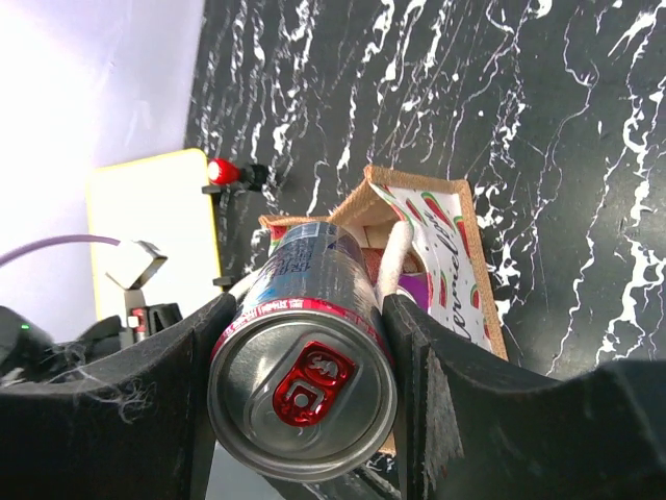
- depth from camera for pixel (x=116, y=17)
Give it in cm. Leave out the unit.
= 61.8
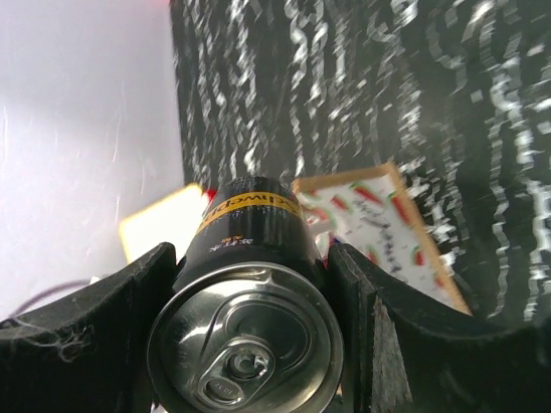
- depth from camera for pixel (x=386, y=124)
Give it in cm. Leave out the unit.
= 46.4
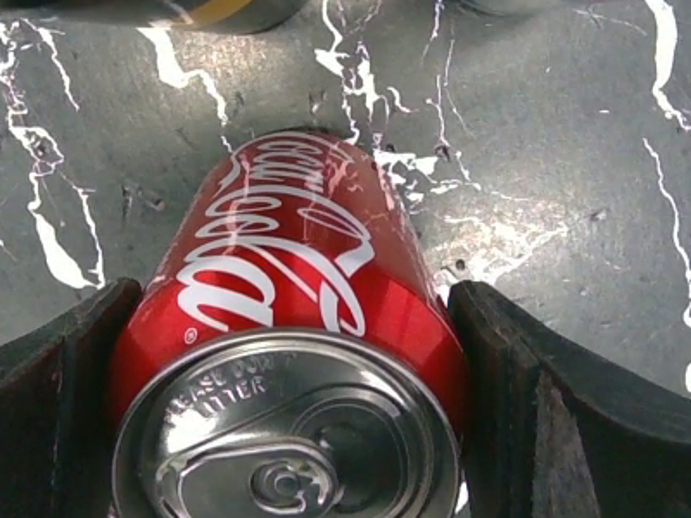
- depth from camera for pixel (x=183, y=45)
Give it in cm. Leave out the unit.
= 19.6
